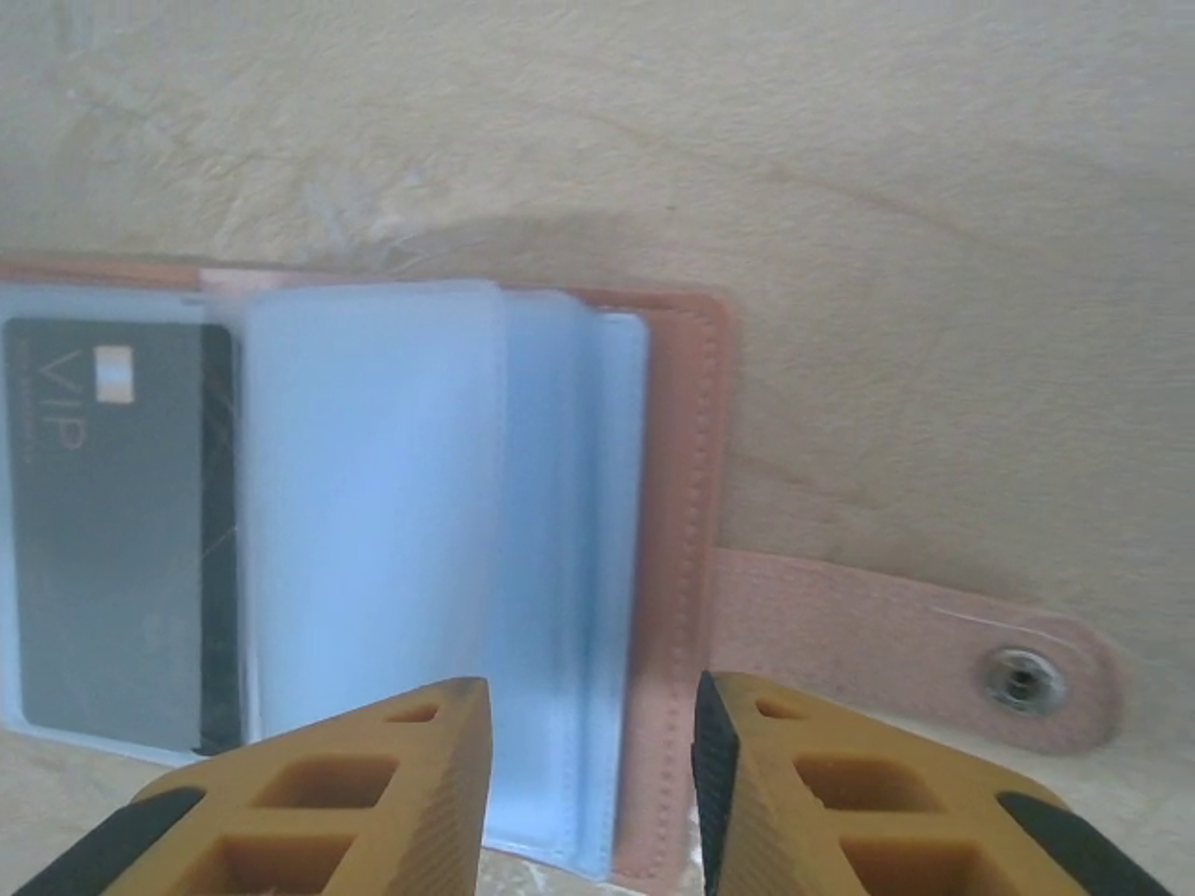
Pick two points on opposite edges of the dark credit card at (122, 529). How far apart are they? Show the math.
True span ≈ 8.7 cm
Opposite edges: (119, 323), (127, 741)
Apparent span = √((127 - 119)² + (741 - 323)²) = 418 px
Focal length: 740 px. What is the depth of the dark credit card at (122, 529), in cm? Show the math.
Distance from the camera = focal length · true span / apparent span = 740 · 8.7 / 418 = 15.4 cm
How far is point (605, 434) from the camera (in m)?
0.115
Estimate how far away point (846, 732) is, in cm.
7.4
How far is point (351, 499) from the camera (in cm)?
12.4
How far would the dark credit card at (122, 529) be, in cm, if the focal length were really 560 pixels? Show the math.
Distance from the camera = focal length · true span / apparent span = 560 · 8.7 / 418 = 11.7 cm
